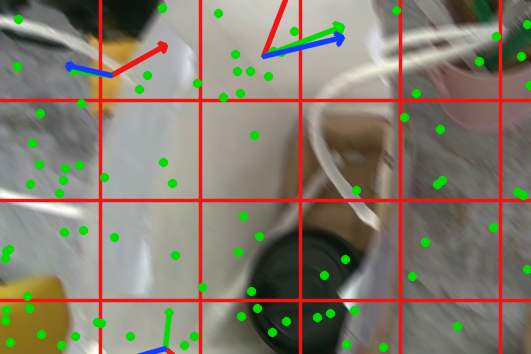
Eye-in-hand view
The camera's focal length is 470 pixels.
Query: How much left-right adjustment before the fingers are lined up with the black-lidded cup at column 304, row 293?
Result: right by 0.2 inches
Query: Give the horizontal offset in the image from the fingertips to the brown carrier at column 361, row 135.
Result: right by 2.5 inches
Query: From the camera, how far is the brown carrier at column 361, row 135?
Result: 17.6 inches
